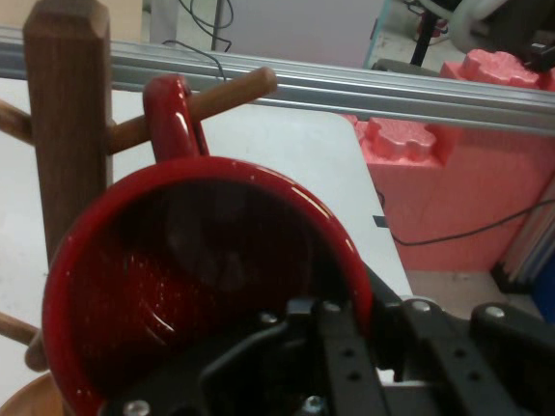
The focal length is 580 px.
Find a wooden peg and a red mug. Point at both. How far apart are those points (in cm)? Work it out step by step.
Wooden peg: at (67, 40), depth ≈ 16.3 cm
Red mug: at (200, 242), depth ≈ 19.3 cm
Difference in the image plane ≈ 6.9 cm
Depth difference = 19.3 - 16.3 = 3.0 cm
Distance = sqrt(difference in the image plane^2 + depth difference^2) = sqrt(6.9^2 + 3.0^2) = 7.5 cm
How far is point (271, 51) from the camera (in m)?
1.178
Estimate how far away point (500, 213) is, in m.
1.277
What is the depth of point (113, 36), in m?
1.020
